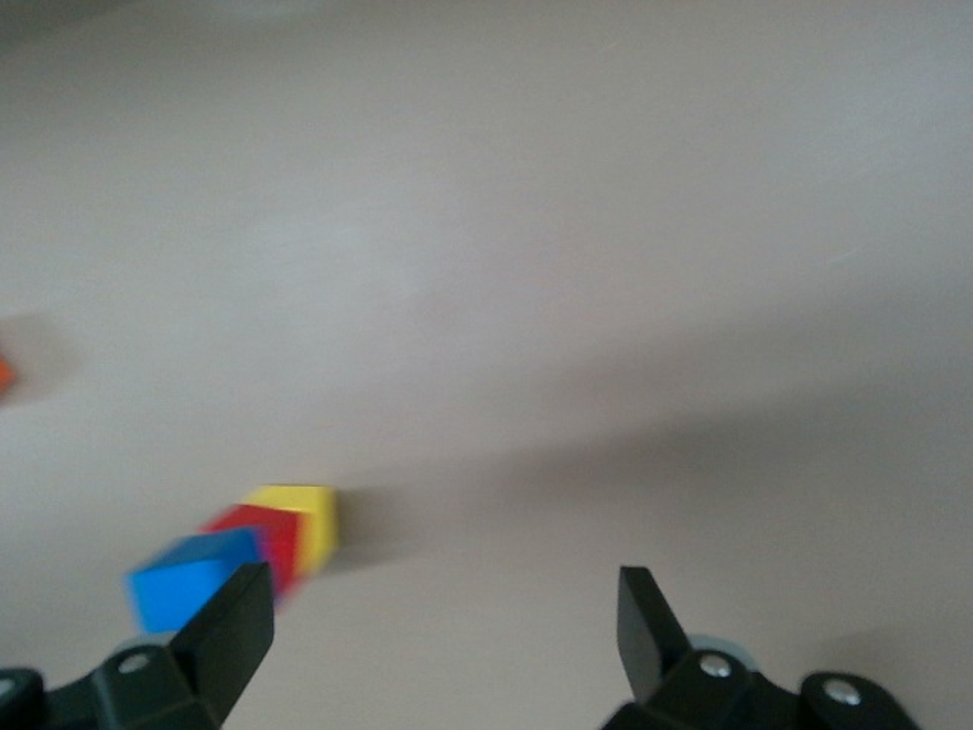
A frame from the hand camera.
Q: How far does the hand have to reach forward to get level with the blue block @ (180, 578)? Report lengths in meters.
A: 0.130 m or so.
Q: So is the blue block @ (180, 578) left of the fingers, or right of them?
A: Left, that's it.
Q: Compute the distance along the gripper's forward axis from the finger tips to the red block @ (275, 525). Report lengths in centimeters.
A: Still 20.1 cm.
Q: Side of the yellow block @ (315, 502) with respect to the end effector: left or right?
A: Going by the photo, left.
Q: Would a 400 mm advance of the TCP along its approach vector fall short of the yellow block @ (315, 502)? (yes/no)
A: no
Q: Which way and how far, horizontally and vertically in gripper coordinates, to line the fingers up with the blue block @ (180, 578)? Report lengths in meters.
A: To line the gripper up with the blue block @ (180, 578) in its own frame, it should move 0.147 m to the left and 0.064 m down.
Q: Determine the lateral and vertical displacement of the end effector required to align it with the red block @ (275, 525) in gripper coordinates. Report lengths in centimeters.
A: The sideways and vertical offset from the gripper's axis to the red block @ (275, 525) is 12.2 cm to the left and 6.3 cm down.
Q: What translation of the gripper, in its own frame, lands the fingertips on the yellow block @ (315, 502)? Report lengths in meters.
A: Go 0.111 m to the left, 0.065 m down and 0.248 m forward.
